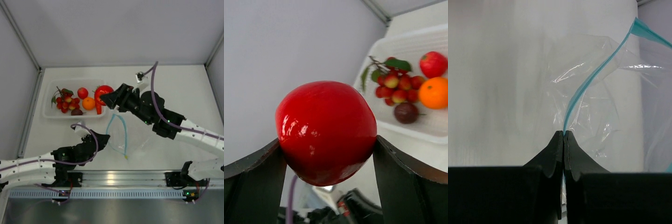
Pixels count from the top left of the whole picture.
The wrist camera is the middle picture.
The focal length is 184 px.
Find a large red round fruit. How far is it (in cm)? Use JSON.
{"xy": [325, 131], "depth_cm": 10.8}
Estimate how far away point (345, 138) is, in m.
0.111
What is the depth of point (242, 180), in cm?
6.8
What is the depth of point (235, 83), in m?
0.578
